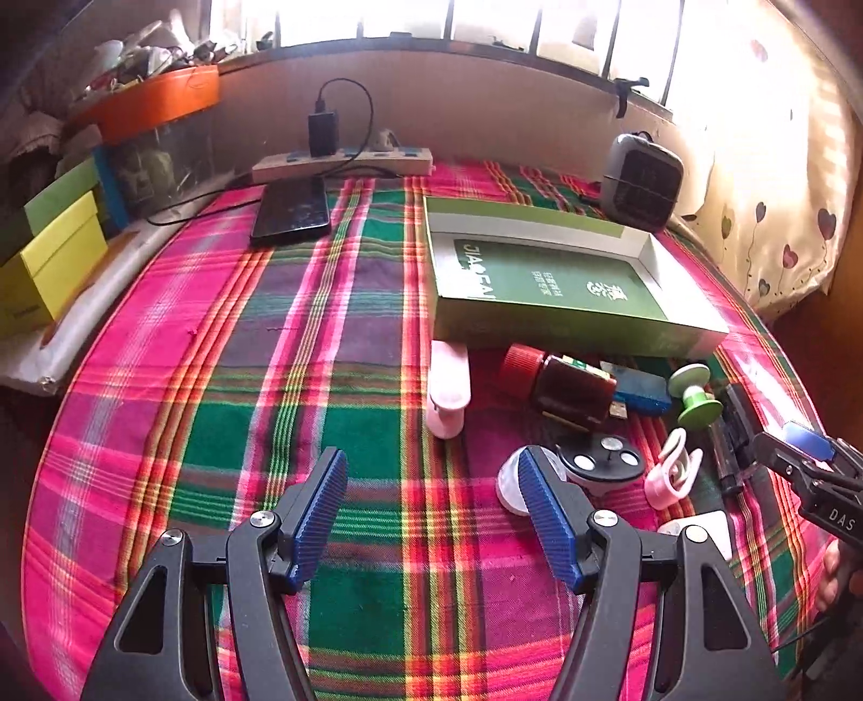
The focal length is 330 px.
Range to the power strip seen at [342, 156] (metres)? 0.377 m.
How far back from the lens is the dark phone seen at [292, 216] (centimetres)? 27.0 cm.
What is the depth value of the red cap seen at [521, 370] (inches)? 6.0 in.
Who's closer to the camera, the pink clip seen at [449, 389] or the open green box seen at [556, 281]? The pink clip.
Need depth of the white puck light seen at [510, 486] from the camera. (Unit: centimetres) 12.6 cm.
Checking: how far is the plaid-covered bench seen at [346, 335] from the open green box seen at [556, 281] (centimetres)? 16.6 cm.
